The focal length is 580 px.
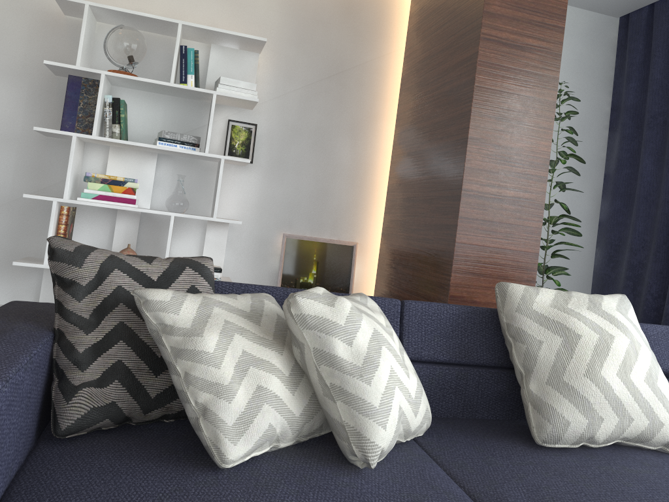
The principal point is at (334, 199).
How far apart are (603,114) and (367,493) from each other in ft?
12.5

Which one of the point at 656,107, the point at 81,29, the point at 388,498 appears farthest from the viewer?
the point at 656,107

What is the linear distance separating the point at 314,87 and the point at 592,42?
2.07 m

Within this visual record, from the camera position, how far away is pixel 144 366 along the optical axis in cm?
122

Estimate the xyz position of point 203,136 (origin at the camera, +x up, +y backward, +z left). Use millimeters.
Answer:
(391, -3570, 810)

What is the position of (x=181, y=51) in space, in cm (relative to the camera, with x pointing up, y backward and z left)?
(85, -332, 88)

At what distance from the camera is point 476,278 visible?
2.75 meters

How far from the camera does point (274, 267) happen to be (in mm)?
3674

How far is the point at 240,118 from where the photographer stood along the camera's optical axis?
363 centimetres

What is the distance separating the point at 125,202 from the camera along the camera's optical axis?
3.20m

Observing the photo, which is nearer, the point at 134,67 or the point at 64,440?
the point at 64,440

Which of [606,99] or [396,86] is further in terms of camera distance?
[606,99]

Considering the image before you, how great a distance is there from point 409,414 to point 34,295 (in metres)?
2.77

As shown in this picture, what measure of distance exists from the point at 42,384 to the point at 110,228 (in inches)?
95.4

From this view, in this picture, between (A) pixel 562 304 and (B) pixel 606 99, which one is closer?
(A) pixel 562 304

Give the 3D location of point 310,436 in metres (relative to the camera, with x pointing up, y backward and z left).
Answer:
(-0.51, -1.24, 0.05)

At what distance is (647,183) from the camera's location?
3746mm

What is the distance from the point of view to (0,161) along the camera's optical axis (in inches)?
129

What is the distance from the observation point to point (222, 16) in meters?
3.61

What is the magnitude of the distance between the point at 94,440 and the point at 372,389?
563 millimetres

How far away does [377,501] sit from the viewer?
1037 millimetres

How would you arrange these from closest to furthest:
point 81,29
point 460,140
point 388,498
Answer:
point 388,498 < point 460,140 < point 81,29

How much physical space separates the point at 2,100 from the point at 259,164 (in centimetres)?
150
